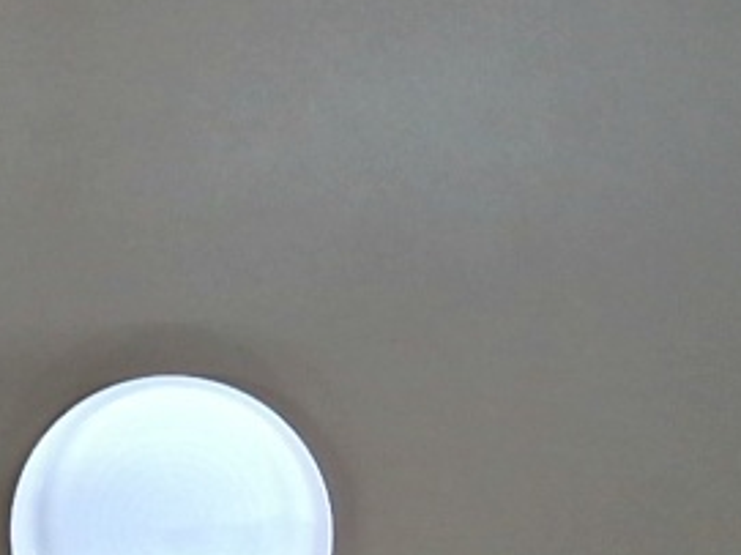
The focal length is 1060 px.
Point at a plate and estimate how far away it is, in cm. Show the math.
Position in the image: (168, 493)
Opposite edges: (12, 533), (332, 533)
Size in pixels = 332 - 12 = 320 px
Real size: about 18.4 cm
Depth = focal length * real size / size in pixels = 1060 * 18.4 / 320 = 61.0 cm
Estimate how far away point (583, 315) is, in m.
0.610
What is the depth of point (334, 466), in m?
0.618
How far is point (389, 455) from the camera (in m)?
0.617
